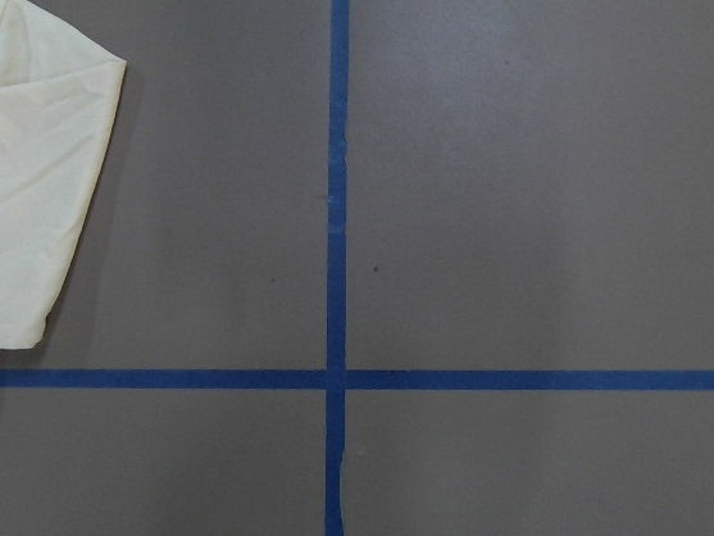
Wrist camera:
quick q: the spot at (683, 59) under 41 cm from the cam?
Yes.
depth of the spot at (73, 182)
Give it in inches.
12.4
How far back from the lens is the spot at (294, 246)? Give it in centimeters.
31.4
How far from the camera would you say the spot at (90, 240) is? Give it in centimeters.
31.9
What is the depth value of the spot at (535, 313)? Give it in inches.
11.9
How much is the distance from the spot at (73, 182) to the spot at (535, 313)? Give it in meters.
0.251
